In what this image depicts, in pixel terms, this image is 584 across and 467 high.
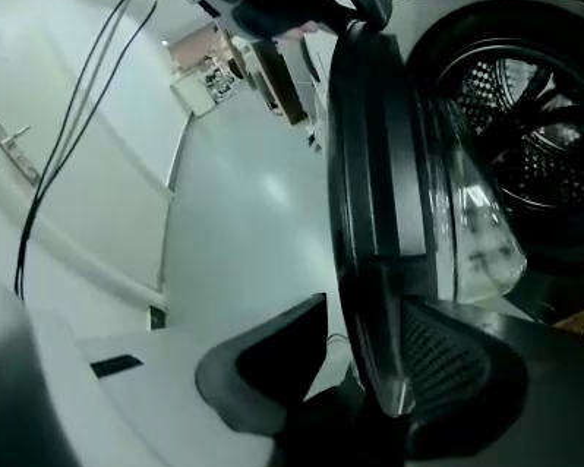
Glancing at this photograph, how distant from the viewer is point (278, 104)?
1803 mm

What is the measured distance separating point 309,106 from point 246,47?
3.592 ft

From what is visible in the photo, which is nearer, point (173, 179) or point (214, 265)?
point (214, 265)

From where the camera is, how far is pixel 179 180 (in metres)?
2.44

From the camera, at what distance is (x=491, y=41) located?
0.418ft

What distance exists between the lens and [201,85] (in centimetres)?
366.6

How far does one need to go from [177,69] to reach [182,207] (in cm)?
349.6

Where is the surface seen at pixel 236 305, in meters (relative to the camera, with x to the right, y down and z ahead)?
(-0.291, 0.368, 1.191)

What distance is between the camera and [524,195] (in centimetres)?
31.0

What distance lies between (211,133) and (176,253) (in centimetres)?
197.7

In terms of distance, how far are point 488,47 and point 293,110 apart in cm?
188.1

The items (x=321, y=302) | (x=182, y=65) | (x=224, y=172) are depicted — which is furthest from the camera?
(x=182, y=65)

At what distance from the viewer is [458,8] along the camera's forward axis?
5.05 inches

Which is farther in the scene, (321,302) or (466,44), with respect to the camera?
(466,44)

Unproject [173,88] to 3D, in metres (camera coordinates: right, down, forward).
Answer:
(-2.346, -2.467, 3.533)

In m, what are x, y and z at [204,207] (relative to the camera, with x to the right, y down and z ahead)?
(-0.728, -0.198, 1.870)

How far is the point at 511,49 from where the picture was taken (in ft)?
0.36

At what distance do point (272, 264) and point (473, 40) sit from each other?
3.938 feet

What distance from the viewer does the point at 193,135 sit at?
327.8 centimetres

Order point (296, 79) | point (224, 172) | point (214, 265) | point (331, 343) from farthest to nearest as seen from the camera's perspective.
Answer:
1. point (224, 172)
2. point (214, 265)
3. point (296, 79)
4. point (331, 343)

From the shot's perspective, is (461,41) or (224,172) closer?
(461,41)

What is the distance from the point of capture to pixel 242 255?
137.5 cm

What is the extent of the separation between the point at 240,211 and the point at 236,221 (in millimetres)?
86
